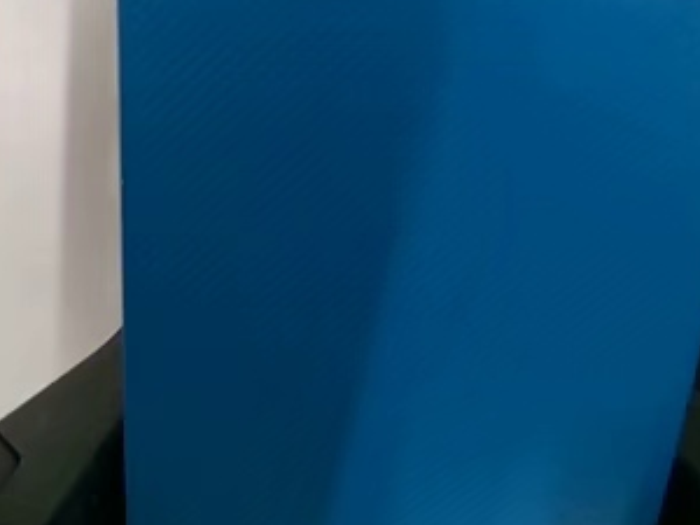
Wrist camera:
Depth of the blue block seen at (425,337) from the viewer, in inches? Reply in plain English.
Its depth is about 2.6 inches.
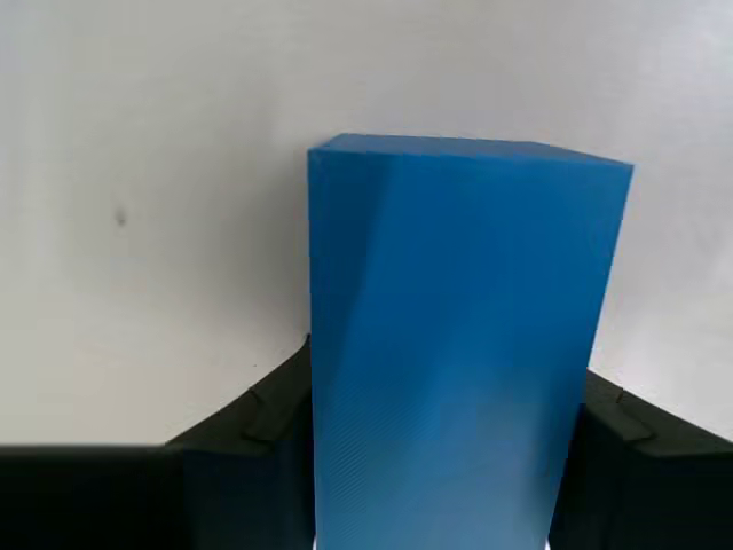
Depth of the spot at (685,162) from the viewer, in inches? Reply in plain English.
Its depth is about 4.9 inches.
